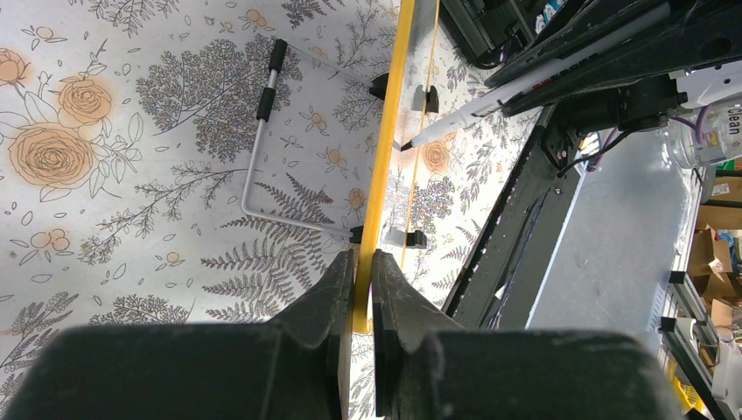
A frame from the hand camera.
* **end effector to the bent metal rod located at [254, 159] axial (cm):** 14.5
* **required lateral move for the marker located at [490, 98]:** right
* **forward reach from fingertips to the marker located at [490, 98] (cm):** 7.5
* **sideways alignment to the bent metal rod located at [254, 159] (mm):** left 93
